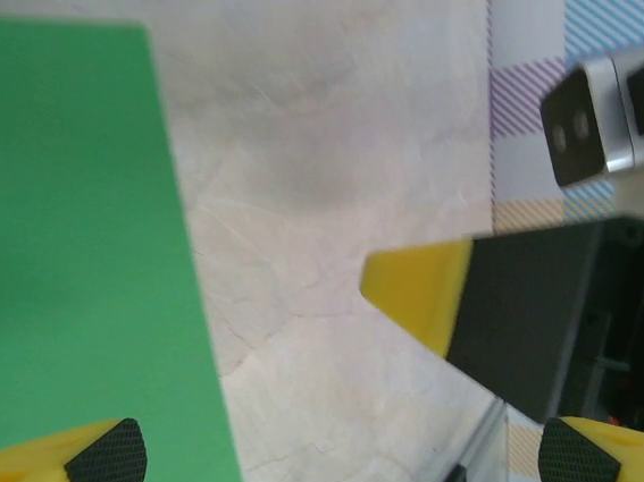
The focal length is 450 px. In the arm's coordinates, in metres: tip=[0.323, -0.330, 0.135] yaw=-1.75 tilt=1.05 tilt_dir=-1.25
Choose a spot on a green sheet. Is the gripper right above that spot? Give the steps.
Green sheet: pixel (94, 335)
Going straight down, the gripper lands at: (62, 370)
Offset right in the image ≈ 0.011 m
Offset up in the image ≈ 0.011 m
Image right, in the arm's axes = (cos(yaw), sin(yaw)) = (cos(-1.75), sin(-1.75)) = (-0.178, -0.984)
Image up, in the arm's axes = (-sin(yaw), cos(yaw)) = (0.984, -0.178)
Move = offset right · image right + offset up · image up = 0.011 · (-0.178, -0.984) + 0.011 · (0.984, -0.178) = (0.009, -0.013) m
New position = tip + move = (0.323, -0.330) + (0.009, -0.013) = (0.332, -0.343) m
Distance to move = √(0.009² + (-0.013)²) = 0.016 m
Lined up (within 0.02 m)? 0.016 < 0.02, so yes
